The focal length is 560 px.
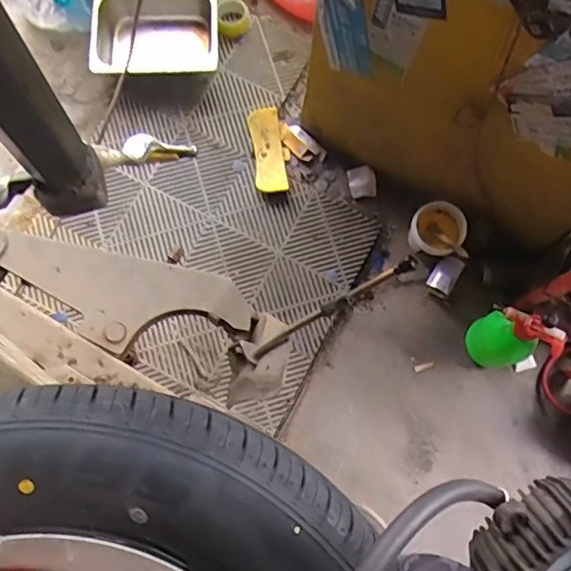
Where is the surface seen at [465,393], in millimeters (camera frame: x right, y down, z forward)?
(423, 255, 1318)

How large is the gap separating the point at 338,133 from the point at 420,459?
2.713 ft

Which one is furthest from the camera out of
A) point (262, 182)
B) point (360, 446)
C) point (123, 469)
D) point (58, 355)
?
point (262, 182)

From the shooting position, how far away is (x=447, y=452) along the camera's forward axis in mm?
1272

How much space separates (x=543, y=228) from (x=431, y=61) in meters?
0.509

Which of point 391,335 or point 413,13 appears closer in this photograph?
point 413,13

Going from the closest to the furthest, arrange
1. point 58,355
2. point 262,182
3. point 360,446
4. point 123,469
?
1. point 123,469
2. point 58,355
3. point 360,446
4. point 262,182

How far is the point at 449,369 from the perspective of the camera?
133.2cm

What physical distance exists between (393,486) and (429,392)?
232 mm

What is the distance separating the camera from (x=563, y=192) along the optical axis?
3.966 feet

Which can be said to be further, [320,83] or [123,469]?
[320,83]

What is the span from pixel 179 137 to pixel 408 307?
0.782m

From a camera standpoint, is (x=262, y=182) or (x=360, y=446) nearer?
(x=360, y=446)

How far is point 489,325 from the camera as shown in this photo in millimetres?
1241

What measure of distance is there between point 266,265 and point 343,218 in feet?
0.774

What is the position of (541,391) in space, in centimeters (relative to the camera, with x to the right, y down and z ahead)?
(58.8, 24.2, 128.7)

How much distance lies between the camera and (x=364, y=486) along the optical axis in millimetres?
1247

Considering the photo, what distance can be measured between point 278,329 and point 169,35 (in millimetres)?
1108

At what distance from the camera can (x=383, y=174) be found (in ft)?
4.801

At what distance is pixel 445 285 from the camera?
1.346 m

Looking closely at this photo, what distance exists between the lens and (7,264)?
1.065 metres

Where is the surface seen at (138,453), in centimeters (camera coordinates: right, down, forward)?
(-11.0, 12.6, 41.9)

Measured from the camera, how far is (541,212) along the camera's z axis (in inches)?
51.16
